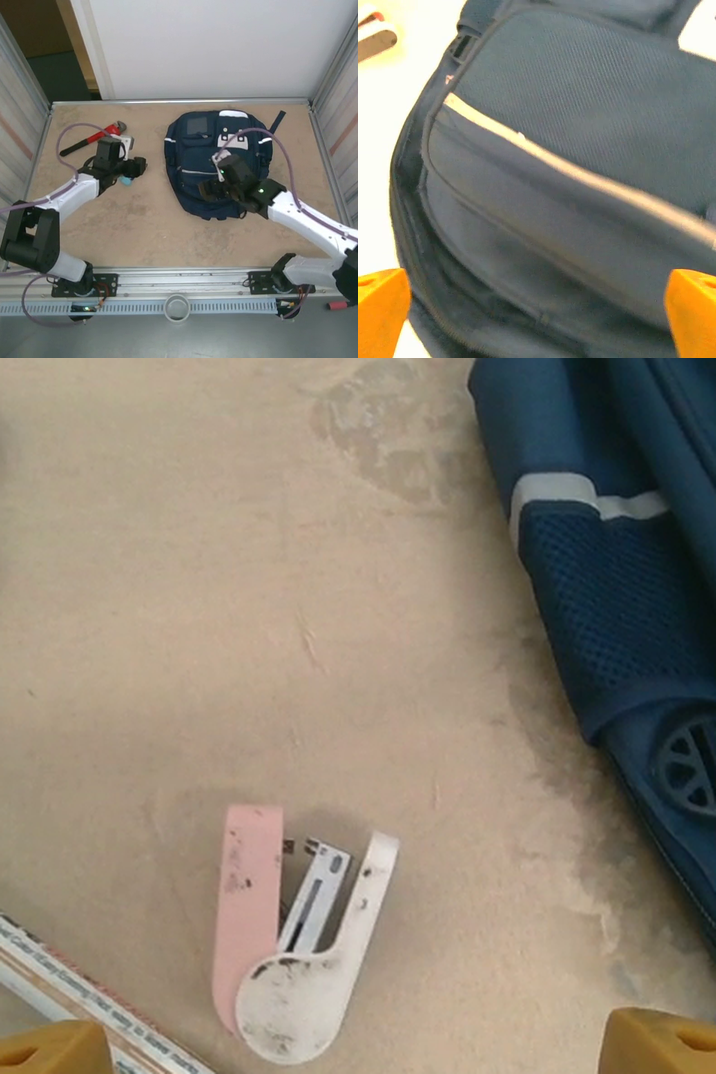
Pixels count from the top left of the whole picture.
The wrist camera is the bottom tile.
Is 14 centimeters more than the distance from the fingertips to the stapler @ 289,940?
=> yes
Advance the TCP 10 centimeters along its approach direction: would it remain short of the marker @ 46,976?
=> no
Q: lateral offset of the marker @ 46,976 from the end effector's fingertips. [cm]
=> left: 7.7 centimeters
